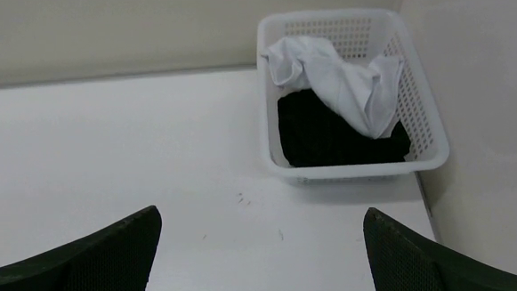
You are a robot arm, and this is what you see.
The horizontal offset in the image from the tool tip to the white fabric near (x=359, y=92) is 13.5 centimetres right.
In the gripper's forward direction, the gap from the tips to the white fabric measures 36.5 centimetres.
